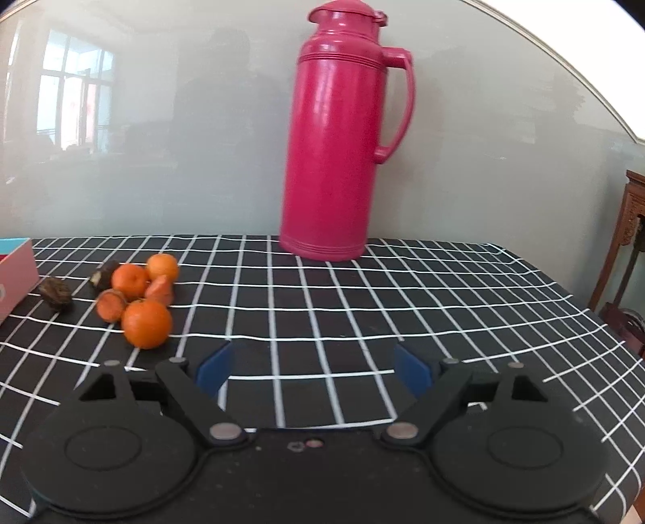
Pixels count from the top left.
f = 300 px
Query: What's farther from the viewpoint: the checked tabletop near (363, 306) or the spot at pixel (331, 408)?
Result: the checked tabletop near (363, 306)
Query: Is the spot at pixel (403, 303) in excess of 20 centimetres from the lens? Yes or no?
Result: yes
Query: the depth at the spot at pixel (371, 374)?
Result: 22.4 centimetres
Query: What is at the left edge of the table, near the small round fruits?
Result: A pink and light blue box
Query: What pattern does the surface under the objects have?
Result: The surface is black with a grid of white lines.
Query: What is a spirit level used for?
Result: It is used to check whether a surface is perfectly horizontal or vertical.
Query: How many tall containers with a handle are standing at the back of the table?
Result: There is one tall container with a handle.
